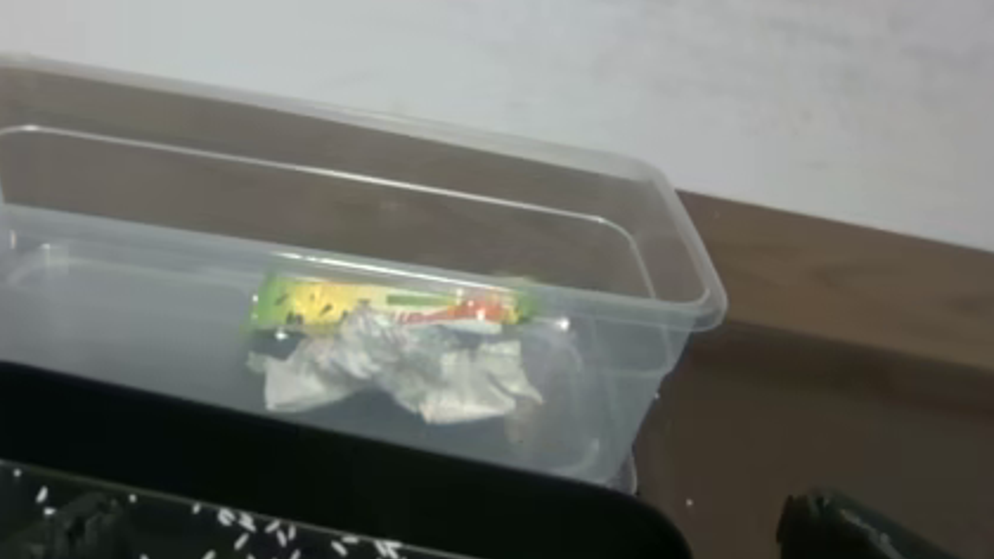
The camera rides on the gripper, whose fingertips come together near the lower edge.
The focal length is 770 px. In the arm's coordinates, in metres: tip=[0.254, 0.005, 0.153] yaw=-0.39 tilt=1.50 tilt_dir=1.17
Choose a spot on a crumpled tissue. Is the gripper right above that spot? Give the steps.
Crumpled tissue: at (398, 375)
Where the gripper would land: below the image
Gap right in the image ≈ 0.003 m
Gap up in the image ≈ 0.162 m
Image right, in the arm's axes = (cos(yaw), sin(yaw)) = (cos(-0.39), sin(-0.39)) = (0.925, -0.380)
Image up, in the arm's axes = (-sin(yaw), cos(yaw)) = (0.380, 0.925)
Move = gap right · image right + gap up · image up = 0.003 · (0.925, -0.380) + 0.162 · (0.380, 0.925) = (0.064, 0.149) m
Target = tip + move = (0.254, 0.005) + (0.064, 0.149) = (0.318, 0.154) m
Length of the move = √(0.064² + 0.149²) = 0.162 m
Lined up (within 0.02 m)? 0.162 ≥ 0.02, so no
